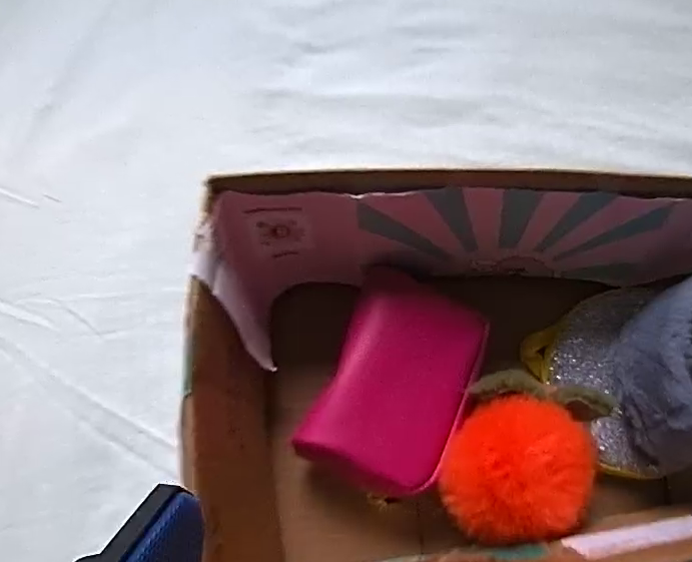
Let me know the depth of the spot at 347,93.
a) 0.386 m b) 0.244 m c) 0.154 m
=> a
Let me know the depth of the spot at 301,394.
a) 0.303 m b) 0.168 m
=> a
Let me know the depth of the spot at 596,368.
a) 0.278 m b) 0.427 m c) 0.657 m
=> a
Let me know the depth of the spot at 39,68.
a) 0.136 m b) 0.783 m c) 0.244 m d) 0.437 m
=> d
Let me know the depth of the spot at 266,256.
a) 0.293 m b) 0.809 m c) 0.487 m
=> a
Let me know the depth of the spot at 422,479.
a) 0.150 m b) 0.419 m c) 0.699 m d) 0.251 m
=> d
